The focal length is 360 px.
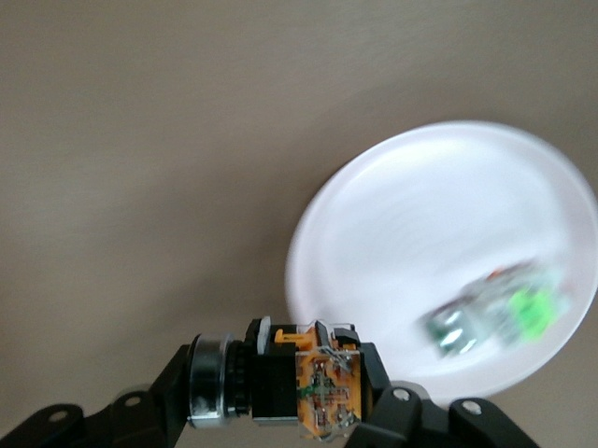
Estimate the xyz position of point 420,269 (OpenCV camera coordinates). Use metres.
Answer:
(0.077, 0.028, 0.233)

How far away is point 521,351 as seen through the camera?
23.7cm

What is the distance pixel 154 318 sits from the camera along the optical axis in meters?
0.257

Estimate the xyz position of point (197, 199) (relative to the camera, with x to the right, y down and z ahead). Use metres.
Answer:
(-0.066, -0.017, 0.230)

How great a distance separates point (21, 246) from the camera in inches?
9.57

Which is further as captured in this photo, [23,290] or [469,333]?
[23,290]

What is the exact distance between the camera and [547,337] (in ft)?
0.757

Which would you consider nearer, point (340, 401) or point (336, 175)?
point (340, 401)

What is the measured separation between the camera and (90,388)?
10.90 inches

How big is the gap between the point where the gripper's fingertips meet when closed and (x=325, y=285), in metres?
0.080

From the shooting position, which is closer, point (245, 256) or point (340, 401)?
point (340, 401)

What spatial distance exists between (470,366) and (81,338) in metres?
0.278

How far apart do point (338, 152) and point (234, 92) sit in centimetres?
7.1

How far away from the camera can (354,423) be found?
0.421 feet

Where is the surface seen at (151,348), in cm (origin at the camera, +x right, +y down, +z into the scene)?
(-11.0, 9.1, 26.4)

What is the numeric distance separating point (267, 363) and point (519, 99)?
0.199 meters

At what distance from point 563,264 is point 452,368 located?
0.321 ft

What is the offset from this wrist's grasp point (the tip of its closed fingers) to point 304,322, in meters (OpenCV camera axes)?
(0.013, 0.004, 0.073)

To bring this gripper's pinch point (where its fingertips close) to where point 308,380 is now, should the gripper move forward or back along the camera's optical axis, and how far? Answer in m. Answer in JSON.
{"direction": "back", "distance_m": 0.034}

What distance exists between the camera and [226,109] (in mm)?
213

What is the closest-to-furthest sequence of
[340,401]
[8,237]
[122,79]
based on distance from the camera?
[340,401]
[122,79]
[8,237]

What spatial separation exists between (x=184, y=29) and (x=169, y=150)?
0.069 meters

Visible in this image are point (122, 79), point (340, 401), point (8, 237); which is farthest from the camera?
point (8, 237)

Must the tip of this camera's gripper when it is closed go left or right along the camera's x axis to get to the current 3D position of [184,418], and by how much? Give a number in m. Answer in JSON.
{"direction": "left", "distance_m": 0.033}

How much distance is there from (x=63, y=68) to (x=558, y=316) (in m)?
0.333

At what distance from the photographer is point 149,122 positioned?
217mm

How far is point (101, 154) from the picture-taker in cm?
22.3
